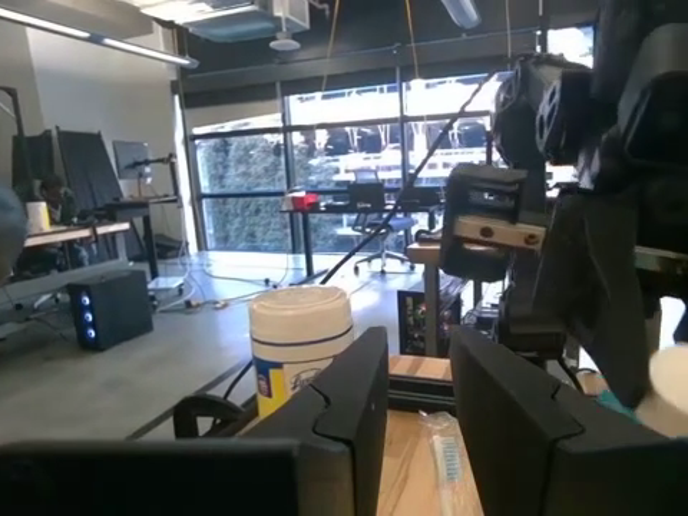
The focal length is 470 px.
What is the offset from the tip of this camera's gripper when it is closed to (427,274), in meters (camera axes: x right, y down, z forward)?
(0.348, 0.051, 1.888)

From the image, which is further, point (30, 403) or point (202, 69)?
point (202, 69)

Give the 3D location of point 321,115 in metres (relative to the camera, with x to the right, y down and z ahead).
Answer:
(-0.230, -1.551, 5.100)

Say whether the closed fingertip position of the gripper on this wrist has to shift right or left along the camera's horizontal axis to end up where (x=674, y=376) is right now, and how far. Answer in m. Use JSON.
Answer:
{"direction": "right", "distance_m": 0.086}

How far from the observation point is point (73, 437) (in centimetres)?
225.5

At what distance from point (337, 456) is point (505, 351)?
0.170ft

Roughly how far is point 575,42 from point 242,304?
3.876 metres

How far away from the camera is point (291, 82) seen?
5.162 meters

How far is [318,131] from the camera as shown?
5.143 meters

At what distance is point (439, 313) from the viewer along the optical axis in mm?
2046

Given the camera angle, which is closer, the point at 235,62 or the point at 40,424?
the point at 40,424

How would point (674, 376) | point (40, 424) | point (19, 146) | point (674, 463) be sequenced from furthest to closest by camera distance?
1. point (19, 146)
2. point (40, 424)
3. point (674, 376)
4. point (674, 463)

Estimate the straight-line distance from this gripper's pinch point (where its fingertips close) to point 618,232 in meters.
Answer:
0.116

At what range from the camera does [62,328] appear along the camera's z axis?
3680mm

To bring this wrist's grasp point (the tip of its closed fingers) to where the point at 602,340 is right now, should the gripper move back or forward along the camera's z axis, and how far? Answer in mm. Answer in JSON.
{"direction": "forward", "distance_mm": 56}

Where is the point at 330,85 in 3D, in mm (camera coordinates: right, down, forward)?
(-135, -1853, 5021)

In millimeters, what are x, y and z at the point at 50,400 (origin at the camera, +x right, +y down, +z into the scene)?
(-1615, 790, 2679)

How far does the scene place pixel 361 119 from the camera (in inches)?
195.60

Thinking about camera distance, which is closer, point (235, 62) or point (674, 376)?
point (674, 376)

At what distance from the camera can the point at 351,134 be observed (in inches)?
197.93

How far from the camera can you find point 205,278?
201.13 inches

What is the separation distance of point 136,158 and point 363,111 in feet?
7.410

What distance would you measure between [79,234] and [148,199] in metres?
0.984

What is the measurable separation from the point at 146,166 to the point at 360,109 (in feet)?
7.170

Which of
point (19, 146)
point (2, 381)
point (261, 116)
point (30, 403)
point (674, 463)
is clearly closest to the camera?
point (674, 463)

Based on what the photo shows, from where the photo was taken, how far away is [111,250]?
3.791 m

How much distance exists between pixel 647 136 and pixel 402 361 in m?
0.682
